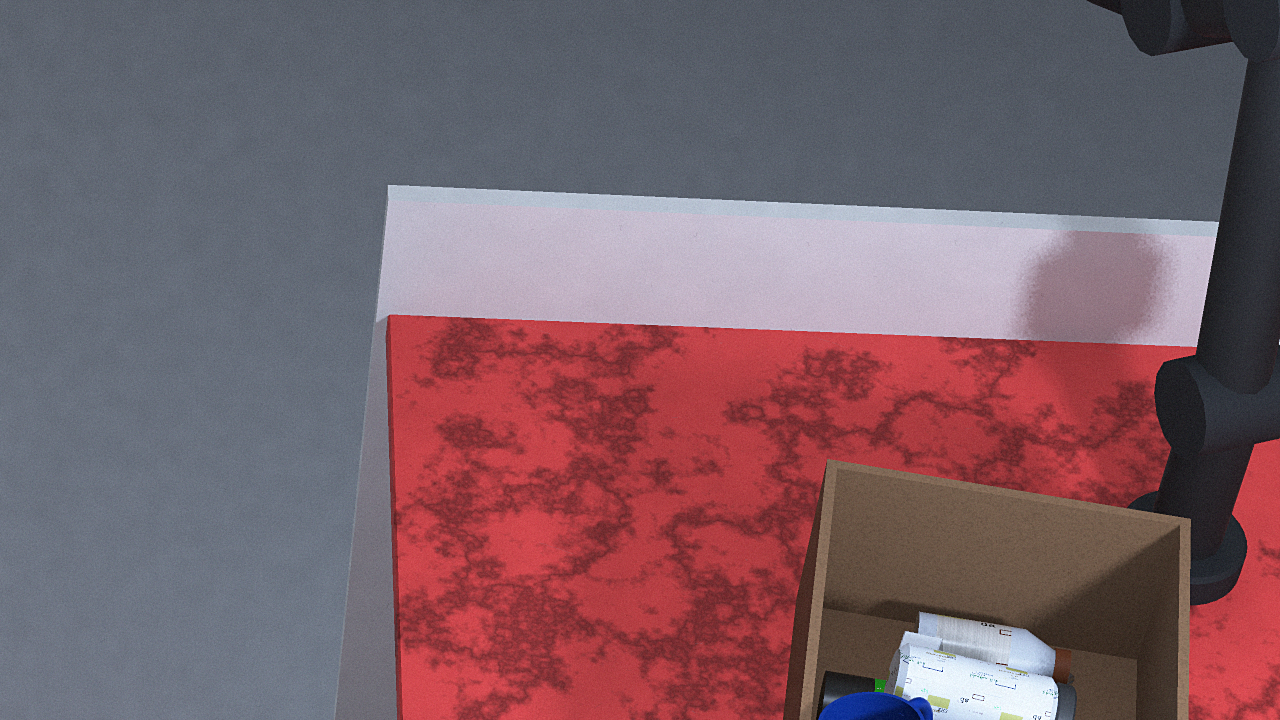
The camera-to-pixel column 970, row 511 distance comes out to 3.20 meters.
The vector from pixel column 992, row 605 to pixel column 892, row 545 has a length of 0.11 meters.
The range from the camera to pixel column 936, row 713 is 3.05 meters.
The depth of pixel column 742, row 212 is 3.44 meters.
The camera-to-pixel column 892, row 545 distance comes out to 3.23 meters.
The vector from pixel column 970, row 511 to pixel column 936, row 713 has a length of 0.21 meters.
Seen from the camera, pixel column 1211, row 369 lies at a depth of 3.20 meters.
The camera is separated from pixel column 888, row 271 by 3.49 meters.
